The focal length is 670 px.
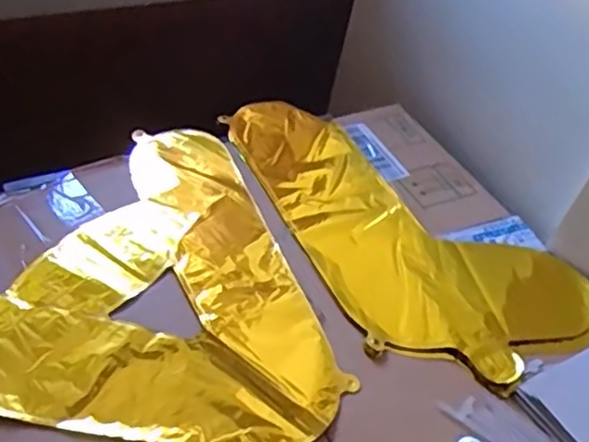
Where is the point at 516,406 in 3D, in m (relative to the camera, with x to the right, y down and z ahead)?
(0.185, 0.155, 0.578)

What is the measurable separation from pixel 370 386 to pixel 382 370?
0.02 m

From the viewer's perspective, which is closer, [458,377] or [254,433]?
[254,433]

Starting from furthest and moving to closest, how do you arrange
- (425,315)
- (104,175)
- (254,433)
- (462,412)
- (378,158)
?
(378,158), (104,175), (425,315), (462,412), (254,433)

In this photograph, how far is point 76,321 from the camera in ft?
1.82

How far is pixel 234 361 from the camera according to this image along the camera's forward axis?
1.819ft

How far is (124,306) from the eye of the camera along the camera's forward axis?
1.881 feet

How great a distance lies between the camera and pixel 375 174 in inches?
29.86

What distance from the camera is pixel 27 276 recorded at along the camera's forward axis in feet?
1.91

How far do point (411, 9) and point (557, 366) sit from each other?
0.70 m

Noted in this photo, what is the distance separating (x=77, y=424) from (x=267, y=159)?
0.37 meters

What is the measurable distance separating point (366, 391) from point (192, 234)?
0.22m

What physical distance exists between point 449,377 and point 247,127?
37.0 cm

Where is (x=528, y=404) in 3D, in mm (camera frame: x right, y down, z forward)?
(196, 154, 581)

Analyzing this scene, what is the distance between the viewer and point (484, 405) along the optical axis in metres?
0.57

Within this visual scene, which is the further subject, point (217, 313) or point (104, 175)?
point (104, 175)

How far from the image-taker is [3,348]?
532 millimetres

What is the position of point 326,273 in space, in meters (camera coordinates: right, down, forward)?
(0.029, 0.049, 0.638)

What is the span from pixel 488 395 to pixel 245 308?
216 mm

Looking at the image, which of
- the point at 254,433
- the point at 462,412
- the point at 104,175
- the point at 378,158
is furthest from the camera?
the point at 378,158

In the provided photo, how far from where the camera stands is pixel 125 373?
530 millimetres

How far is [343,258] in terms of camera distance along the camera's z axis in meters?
0.66

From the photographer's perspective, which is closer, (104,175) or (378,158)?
(104,175)
